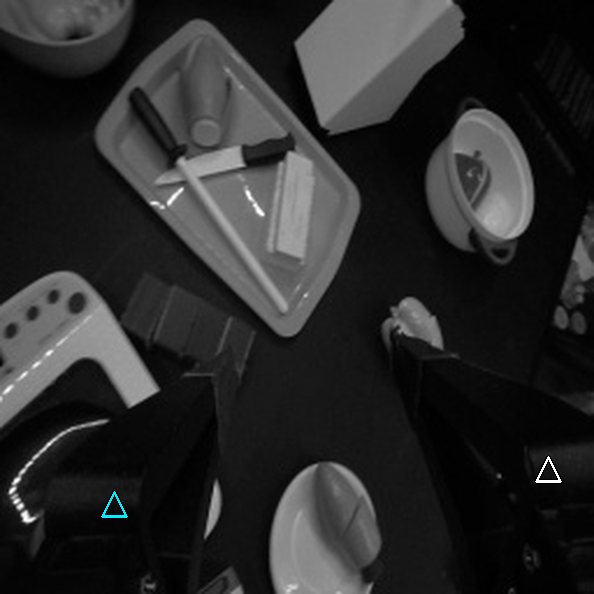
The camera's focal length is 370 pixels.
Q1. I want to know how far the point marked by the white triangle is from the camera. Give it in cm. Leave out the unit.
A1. 7.1

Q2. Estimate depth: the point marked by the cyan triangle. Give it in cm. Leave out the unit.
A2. 6.9

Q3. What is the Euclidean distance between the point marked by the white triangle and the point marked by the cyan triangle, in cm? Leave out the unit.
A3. 8.5

